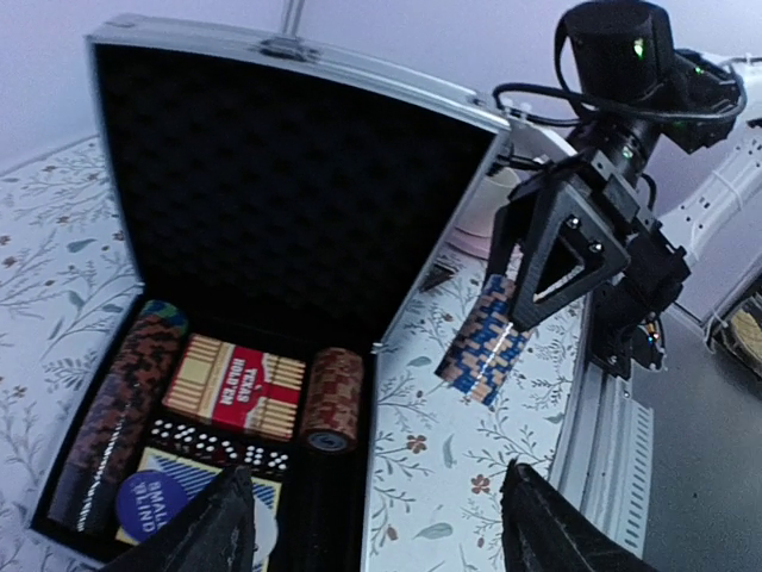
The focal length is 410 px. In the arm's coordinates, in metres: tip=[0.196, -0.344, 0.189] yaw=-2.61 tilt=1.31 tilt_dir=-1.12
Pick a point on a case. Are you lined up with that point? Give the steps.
Case: pixel (294, 178)
Spot straight below the gripper: (297, 564)
Gap right in the picture ≈ -0.044 m
Gap up in the picture ≈ 0.159 m
Picture right, in the arm's axes = (cos(yaw), sin(yaw)) = (cos(-2.61), sin(-2.61)) = (-0.862, -0.507)
Picture up, in the arm's axes = (-sin(yaw), cos(yaw)) = (0.507, -0.862)
Move = gap right * picture right + gap up * picture up = -0.044 * (-0.862, -0.507) + 0.159 * (0.507, -0.862) = (0.119, -0.115) m
New position = tip + move = (0.196, -0.344) + (0.119, -0.115) = (0.315, -0.459) m
Length of the move = sqrt(0.119^2 + (-0.115)^2) = 0.165 m
Lined up (within 0.02 m)? 0.165 >= 0.02, so no
